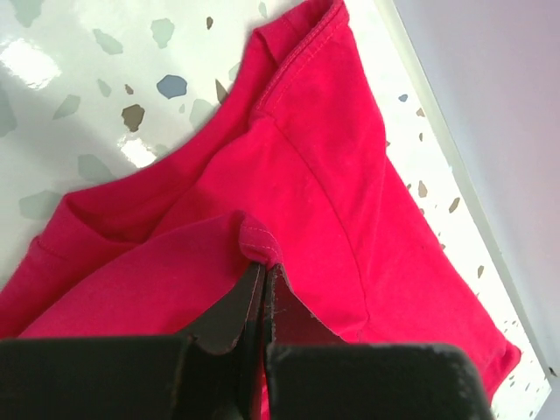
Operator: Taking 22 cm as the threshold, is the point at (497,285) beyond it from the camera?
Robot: Yes.
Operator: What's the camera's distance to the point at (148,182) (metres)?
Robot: It's roughly 0.185 m from the lens.
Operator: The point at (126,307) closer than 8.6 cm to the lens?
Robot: No.
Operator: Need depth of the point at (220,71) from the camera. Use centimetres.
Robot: I'd say 19.3 cm.
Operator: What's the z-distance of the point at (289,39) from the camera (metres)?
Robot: That's 0.202 m.
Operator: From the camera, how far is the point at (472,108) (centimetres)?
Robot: Around 28.8 cm.
